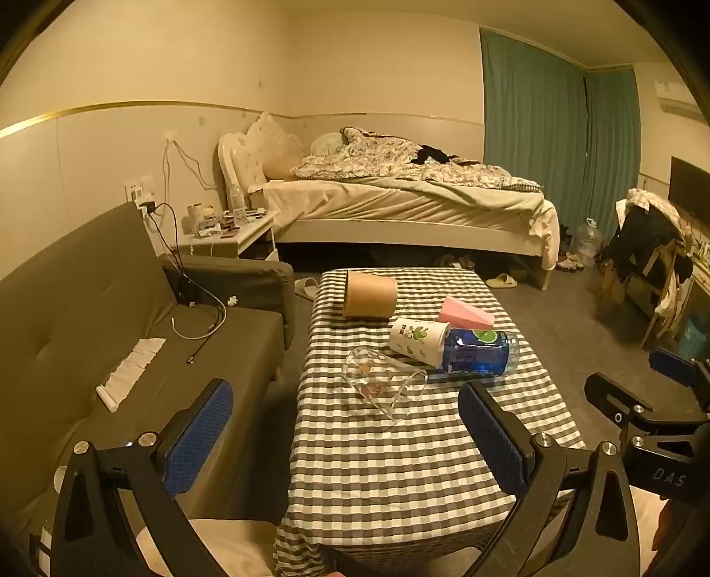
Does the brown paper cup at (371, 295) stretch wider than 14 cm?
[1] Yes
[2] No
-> 2
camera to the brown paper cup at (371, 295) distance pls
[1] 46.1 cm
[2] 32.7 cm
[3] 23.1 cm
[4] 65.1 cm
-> 1
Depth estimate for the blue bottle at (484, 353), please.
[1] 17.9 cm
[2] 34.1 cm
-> 2
